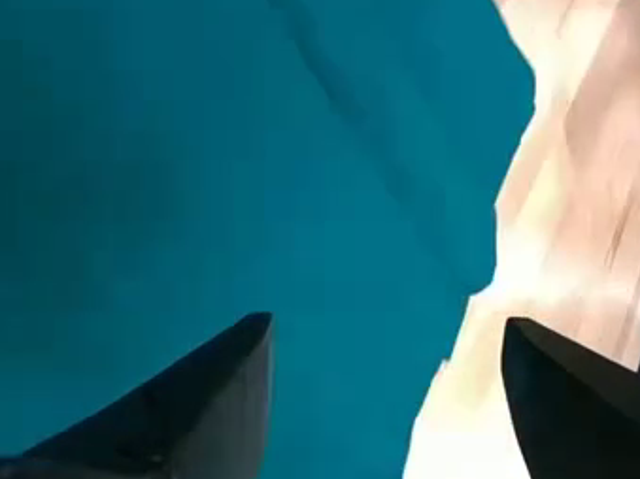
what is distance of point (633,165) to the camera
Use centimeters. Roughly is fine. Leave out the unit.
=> 46
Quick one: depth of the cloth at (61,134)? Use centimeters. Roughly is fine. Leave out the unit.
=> 12
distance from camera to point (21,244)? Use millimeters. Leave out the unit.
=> 120
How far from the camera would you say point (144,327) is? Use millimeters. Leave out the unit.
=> 145
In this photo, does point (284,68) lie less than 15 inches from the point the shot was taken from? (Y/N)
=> Y.
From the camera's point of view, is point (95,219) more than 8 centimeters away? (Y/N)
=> Y.
